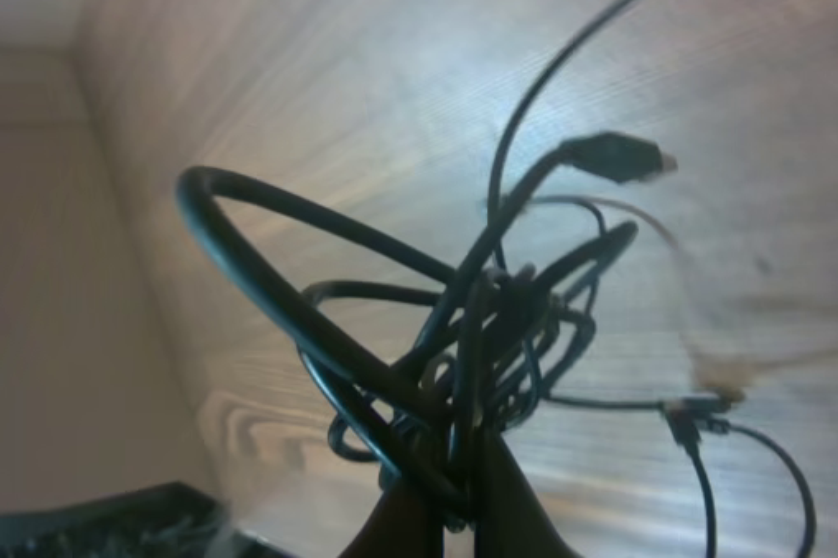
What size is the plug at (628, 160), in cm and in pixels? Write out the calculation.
True size: about 6.1 cm
Endpoints: (562, 144), (671, 171)
Apparent size = sqrt((671 - 562)^2 + (171 - 144)^2) = 112 px
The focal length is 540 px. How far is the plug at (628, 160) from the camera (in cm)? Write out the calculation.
Distance from the camera = focal length * true size / apparent size = 540 * 6.1 / 112 = 29.4 cm
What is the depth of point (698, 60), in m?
0.242
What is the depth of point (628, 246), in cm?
28.8
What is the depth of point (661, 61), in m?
0.253
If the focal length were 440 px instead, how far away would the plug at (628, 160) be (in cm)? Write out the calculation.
Distance from the camera = focal length * true size / apparent size = 440 * 6.1 / 112 = 24.0 cm
